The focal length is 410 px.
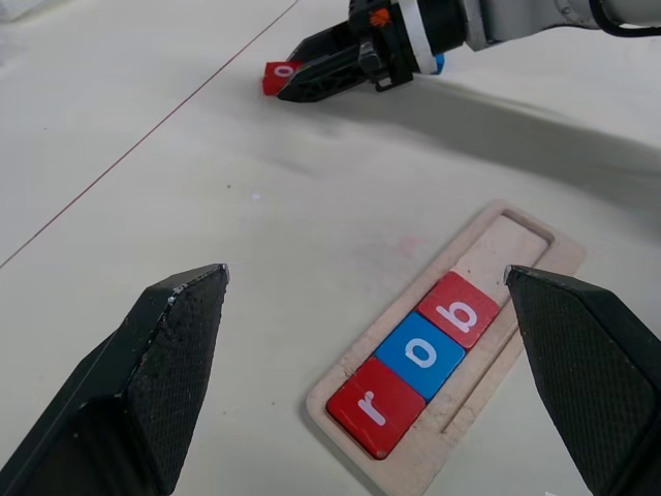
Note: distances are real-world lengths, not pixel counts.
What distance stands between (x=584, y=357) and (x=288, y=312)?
0.491 feet

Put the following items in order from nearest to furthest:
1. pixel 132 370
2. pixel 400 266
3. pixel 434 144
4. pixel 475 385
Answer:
pixel 132 370
pixel 475 385
pixel 400 266
pixel 434 144

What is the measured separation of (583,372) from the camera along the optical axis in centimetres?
7.2

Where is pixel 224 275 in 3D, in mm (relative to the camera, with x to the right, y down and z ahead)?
(-26, 7, 102)

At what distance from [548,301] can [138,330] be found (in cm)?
7.9

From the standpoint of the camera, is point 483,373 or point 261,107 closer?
point 483,373

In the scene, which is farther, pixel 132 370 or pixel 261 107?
pixel 261 107

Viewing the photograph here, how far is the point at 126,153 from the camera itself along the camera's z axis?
26.8 centimetres

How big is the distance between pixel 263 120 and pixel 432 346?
0.637ft

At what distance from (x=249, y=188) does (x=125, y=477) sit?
207mm

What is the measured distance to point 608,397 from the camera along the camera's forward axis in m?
0.066

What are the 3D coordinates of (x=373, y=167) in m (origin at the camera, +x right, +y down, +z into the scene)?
(0.028, -0.053, 0.266)

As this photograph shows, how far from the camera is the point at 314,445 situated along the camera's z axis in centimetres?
16.8

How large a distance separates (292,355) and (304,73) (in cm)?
19.3

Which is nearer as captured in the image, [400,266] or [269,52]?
[400,266]

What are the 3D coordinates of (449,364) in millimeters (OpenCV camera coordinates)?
(54, 52, 183)

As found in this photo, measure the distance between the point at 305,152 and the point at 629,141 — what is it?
0.223 meters

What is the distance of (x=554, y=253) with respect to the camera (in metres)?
0.223

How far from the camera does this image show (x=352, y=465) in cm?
16.4

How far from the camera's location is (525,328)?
0.310ft

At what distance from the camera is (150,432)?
0.064 meters

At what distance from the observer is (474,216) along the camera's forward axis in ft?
0.795

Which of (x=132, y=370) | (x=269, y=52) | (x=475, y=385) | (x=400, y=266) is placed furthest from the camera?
(x=269, y=52)
